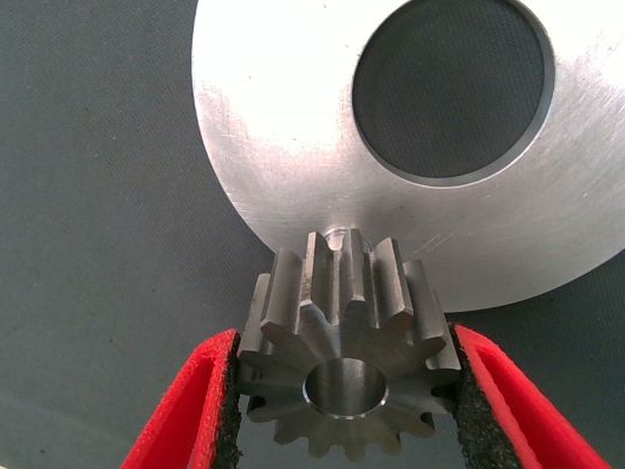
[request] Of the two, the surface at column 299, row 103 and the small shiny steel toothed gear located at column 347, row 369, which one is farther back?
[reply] the surface at column 299, row 103
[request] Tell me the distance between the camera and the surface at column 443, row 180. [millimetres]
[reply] It's roughly 130 millimeters from the lens.
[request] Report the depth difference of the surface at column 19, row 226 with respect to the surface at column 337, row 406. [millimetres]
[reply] Around 65 millimeters deeper.
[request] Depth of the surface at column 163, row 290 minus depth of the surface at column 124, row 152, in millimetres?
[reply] By about 23 millimeters.
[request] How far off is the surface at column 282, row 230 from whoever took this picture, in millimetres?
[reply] Around 135 millimeters.
